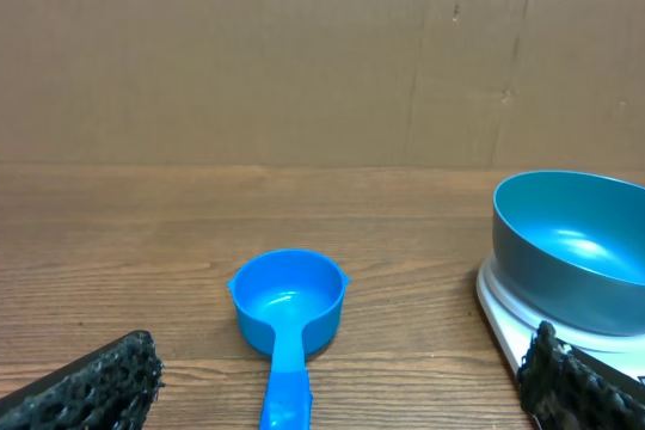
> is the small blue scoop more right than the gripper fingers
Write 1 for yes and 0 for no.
0
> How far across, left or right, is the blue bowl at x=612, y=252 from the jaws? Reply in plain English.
The sideways correction needed to align the end effector with the blue bowl at x=612, y=252 is 24.4 centimeters right.
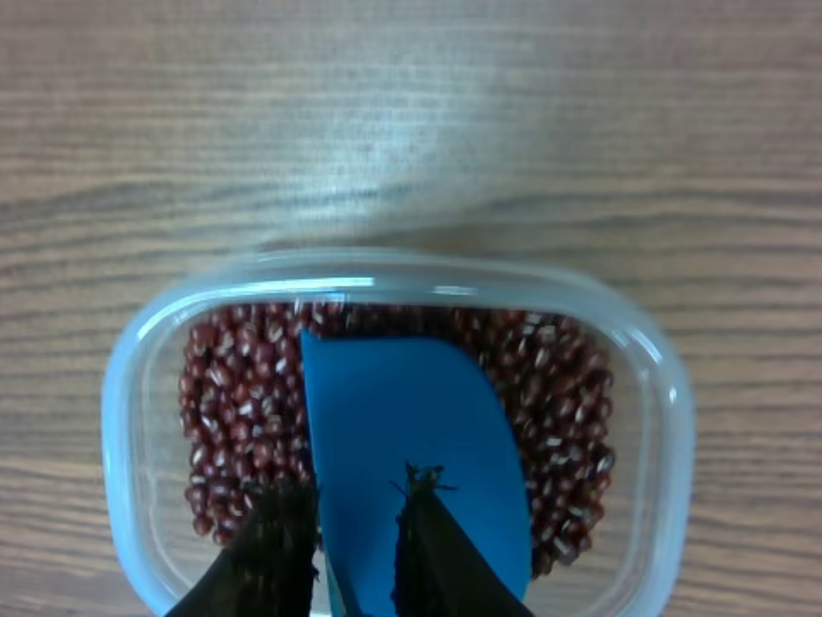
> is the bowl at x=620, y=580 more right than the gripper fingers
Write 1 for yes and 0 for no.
1
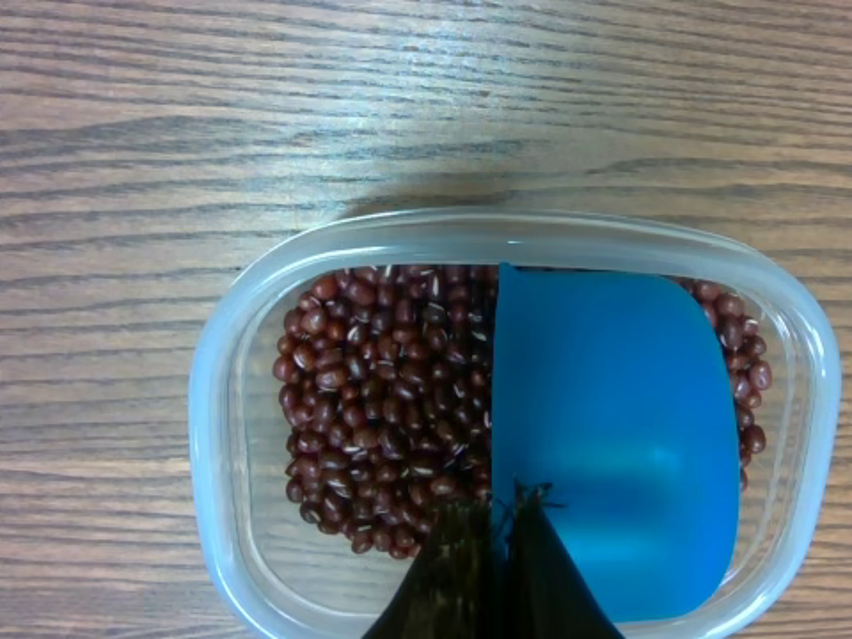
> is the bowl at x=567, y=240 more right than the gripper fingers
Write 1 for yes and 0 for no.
1
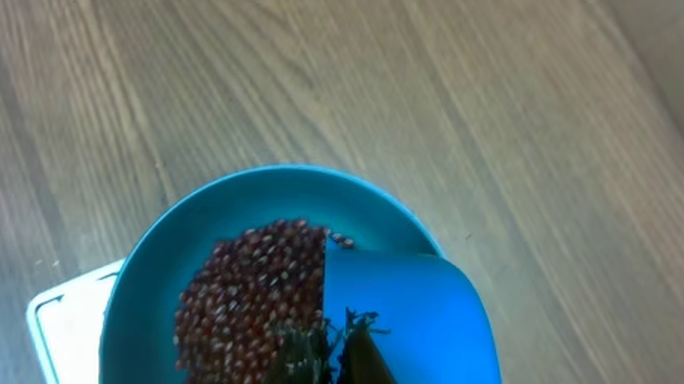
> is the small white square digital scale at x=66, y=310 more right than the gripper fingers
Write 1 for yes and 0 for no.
0
